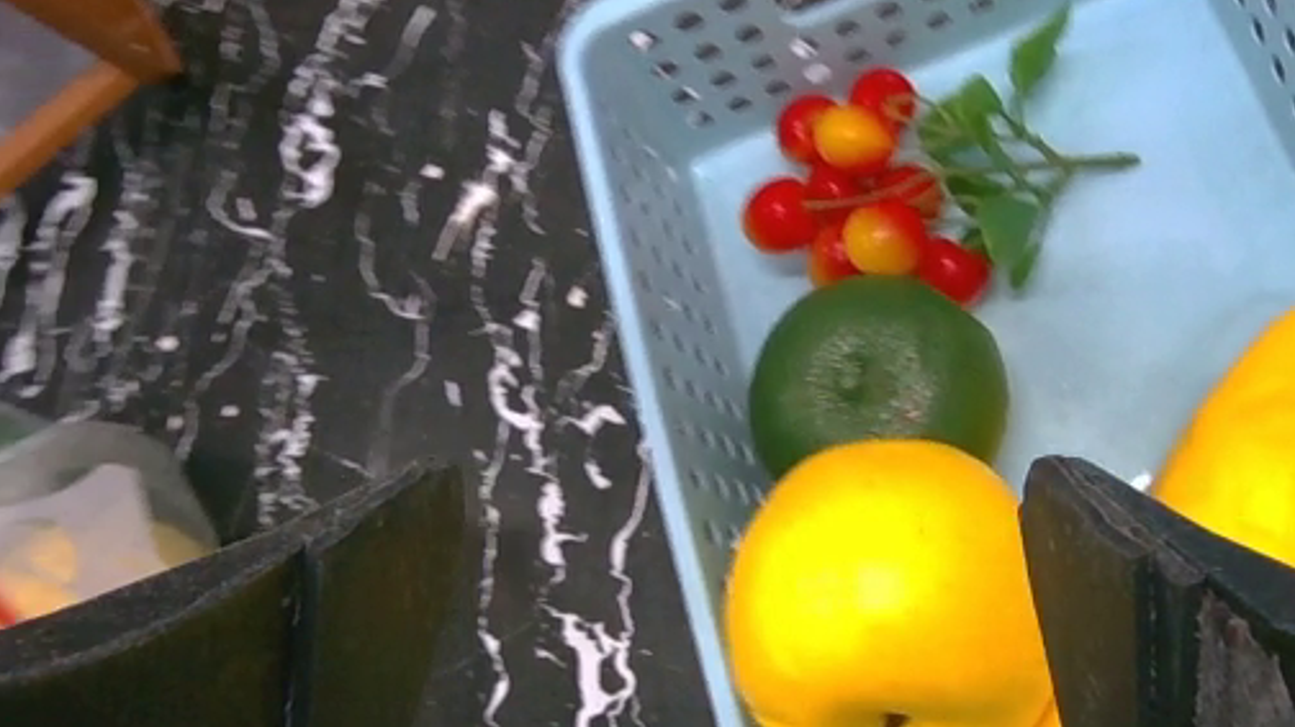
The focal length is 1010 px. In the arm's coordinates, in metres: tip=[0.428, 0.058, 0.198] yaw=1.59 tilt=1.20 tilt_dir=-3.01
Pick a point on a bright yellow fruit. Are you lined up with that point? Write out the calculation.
Bright yellow fruit: at (885, 635)
Spot straight below the gripper: (848, 536)
Gap right in the image ~ 0.008 m
Gap up in the image ~ -0.020 m
Image right, in the arm's axes = (cos(yaw), sin(yaw)) = (cos(1.59), sin(1.59)) = (-0.019, 1.000)
Image up, in the arm's axes = (-sin(yaw), cos(yaw)) = (-1.000, -0.019)
Move = gap right * image right + gap up * image up = 0.008 * (-0.019, 1.000) + (-0.020) * (-1.000, -0.019) = (0.020, 0.008) m
Target = tip + move = (0.428, 0.058) + (0.020, 0.008) = (0.448, 0.066) m
Distance to move = sqrt(0.020**2 + 0.008**2) = 0.022 m
Lined up (within 0.02 m)? 0.022 >= 0.02, so no
